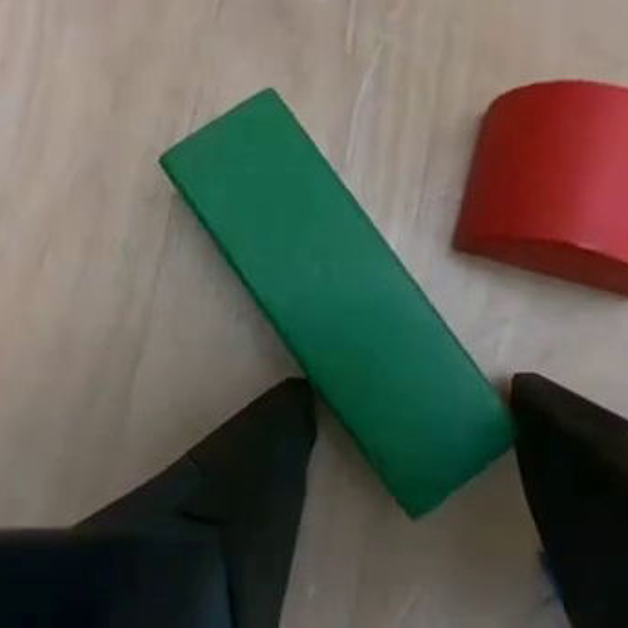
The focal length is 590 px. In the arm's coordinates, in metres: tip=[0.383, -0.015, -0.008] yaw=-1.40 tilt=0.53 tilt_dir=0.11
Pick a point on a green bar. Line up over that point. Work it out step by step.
Green bar: at (407, 390)
Going straight down, the gripper lands at: (403, 401)
Error right in the picture ≈ -0.002 m
Error up in the picture ≈ 0.002 m
Picture right, in the arm's axes = (cos(yaw), sin(yaw)) = (cos(-1.40), sin(-1.40)) = (0.170, -0.985)
Picture up, in the arm's axes = (-sin(yaw), cos(yaw)) = (0.985, 0.170)
Move = error right × picture right + error up × picture up = -0.002 × (0.170, -0.985) + 0.002 × (0.985, 0.170) = (0.002, 0.002) m
New position = tip + move = (0.383, -0.015) + (0.002, 0.002) = (0.385, -0.013) m
Length of the move = √(0.002² + 0.002²) = 0.003 m
Already lined up (within 0.02 m)? 0.003 < 0.02, so yes
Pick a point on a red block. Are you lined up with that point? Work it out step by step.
Red block: at (583, 141)
Going straight down, the gripper lands at: (403, 401)
Error right in the picture ≈ 0.027 m
Error up in the picture ≈ 0.042 m
Picture right, in the arm's axes = (cos(yaw), sin(yaw)) = (cos(-1.40), sin(-1.40)) = (0.170, -0.985)
Picture up, in the arm's axes = (-sin(yaw), cos(yaw)) = (0.985, 0.170)
Move = error right × picture right + error up × picture up = 0.027 × (0.170, -0.985) + 0.042 × (0.985, 0.170) = (0.046, -0.019) m
New position = tip + move = (0.383, -0.015) + (0.046, -0.019) = (0.429, -0.034) m
Length of the move = √(0.046² + (-0.019)²) = 0.050 m
Lined up (within 0.02 m)? 0.050 ≥ 0.02, so no
